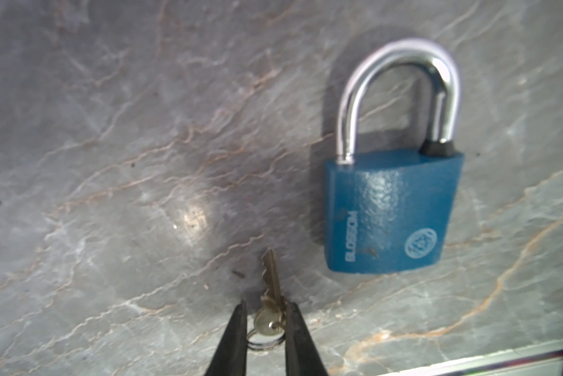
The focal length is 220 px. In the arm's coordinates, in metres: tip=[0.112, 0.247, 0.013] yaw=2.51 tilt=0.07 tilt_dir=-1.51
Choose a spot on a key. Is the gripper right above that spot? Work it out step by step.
Key: pixel (271, 314)
Where the gripper would land: (262, 313)
Error right in the image ~ 0.004 m
Error up in the image ~ 0.000 m
Image right, in the arm's axes = (cos(yaw), sin(yaw)) = (cos(2.51), sin(2.51)) = (-0.807, 0.590)
Image up, in the arm's axes = (-sin(yaw), cos(yaw)) = (-0.590, -0.807)
Move = error right * image right + error up * image up = 0.004 * (-0.807, 0.590) + 0.000 * (-0.590, -0.807) = (-0.003, 0.002) m
New position = tip + move = (0.112, 0.247) + (-0.003, 0.002) = (0.109, 0.249) m
Length of the move = sqrt((-0.003)**2 + 0.002**2) = 0.004 m
Lined up (within 0.02 m)? 0.004 < 0.02, so yes
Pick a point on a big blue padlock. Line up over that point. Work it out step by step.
Big blue padlock: pixel (389, 191)
Where the gripper would land: (262, 313)
Error right in the image ~ 0.035 m
Error up in the image ~ 0.058 m
Image right, in the arm's axes = (cos(yaw), sin(yaw)) = (cos(2.51), sin(2.51)) = (-0.807, 0.590)
Image up, in the arm's axes = (-sin(yaw), cos(yaw)) = (-0.590, -0.807)
Move = error right * image right + error up * image up = 0.035 * (-0.807, 0.590) + 0.058 * (-0.590, -0.807) = (-0.062, -0.026) m
New position = tip + move = (0.112, 0.247) + (-0.062, -0.026) = (0.050, 0.221) m
Length of the move = sqrt((-0.062)**2 + (-0.026)**2) = 0.067 m
Already lined up (within 0.02 m)? 0.067 >= 0.02, so no
